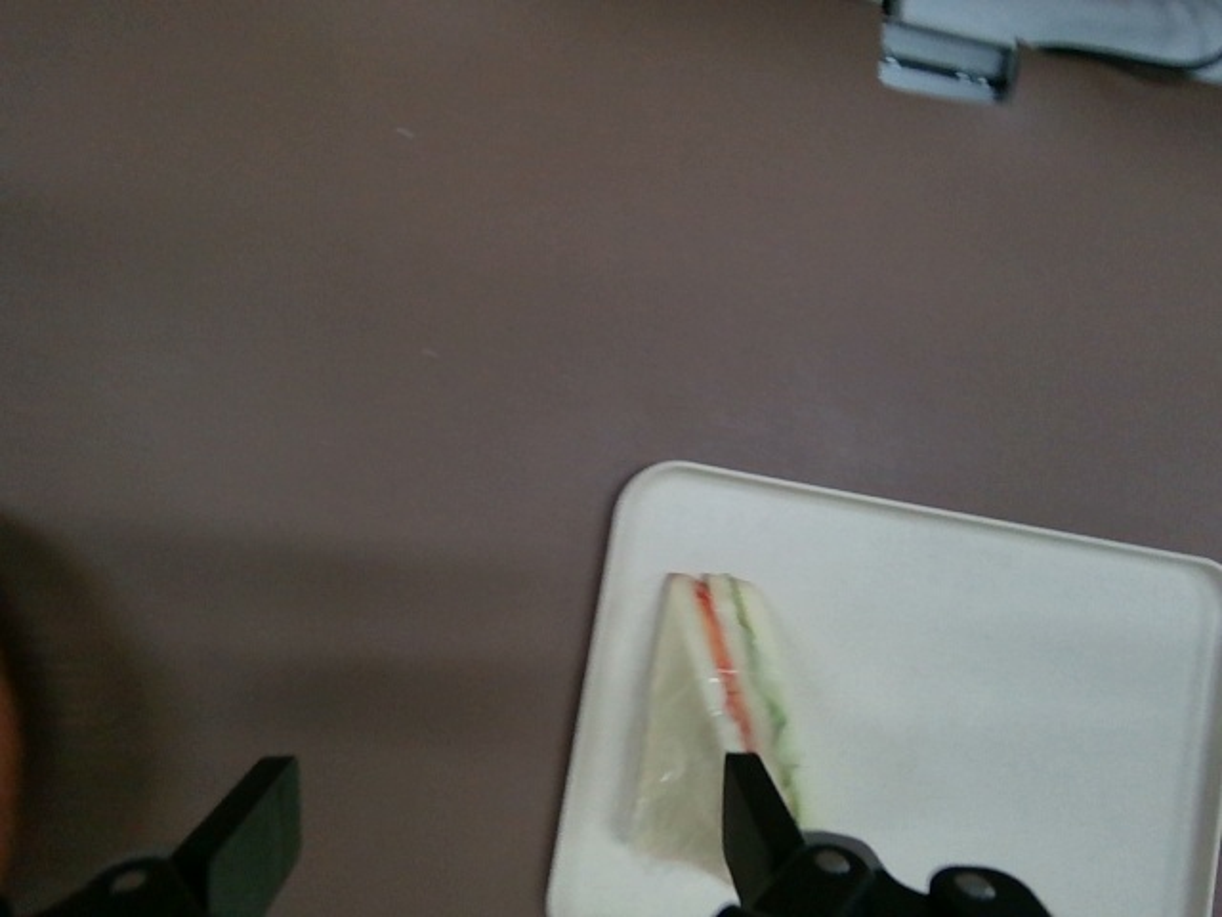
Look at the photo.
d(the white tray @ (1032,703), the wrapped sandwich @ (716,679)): 7.4 inches
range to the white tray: 16.8 inches
